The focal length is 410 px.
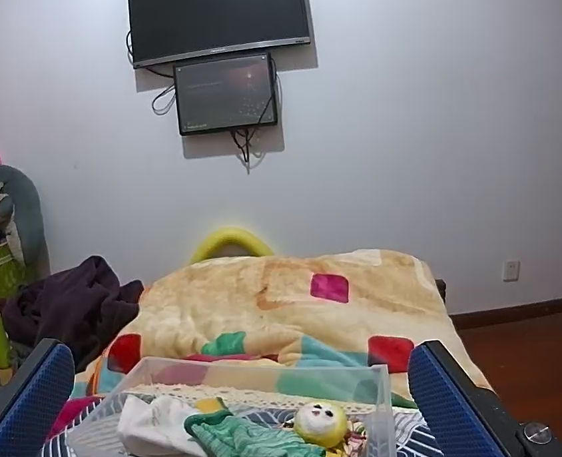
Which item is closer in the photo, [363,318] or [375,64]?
[363,318]

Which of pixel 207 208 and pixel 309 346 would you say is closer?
pixel 309 346

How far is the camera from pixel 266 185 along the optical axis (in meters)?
1.665

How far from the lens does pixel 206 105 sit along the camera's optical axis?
1.531 m

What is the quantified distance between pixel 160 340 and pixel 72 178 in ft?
4.065

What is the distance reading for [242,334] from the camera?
735mm

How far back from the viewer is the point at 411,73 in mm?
1542

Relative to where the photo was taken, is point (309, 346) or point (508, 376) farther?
point (508, 376)

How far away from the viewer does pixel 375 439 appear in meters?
0.335

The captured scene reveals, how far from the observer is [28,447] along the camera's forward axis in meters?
0.073

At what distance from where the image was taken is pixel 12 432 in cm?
6.8

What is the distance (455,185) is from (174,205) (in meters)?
1.190

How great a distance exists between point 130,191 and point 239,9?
892mm

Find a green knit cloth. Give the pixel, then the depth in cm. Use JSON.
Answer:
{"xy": [250, 449], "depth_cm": 24.7}

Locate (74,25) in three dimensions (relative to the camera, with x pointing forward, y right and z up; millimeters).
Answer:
(1538, -911, 933)

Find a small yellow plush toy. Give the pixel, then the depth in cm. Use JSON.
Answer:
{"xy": [319, 422], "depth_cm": 33.0}

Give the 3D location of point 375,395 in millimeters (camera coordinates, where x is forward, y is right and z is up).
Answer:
(380, 97, -165)

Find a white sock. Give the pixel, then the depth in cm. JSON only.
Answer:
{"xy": [150, 424], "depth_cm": 29.5}

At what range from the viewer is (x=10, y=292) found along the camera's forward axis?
1505mm

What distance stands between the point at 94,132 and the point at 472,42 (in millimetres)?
1686
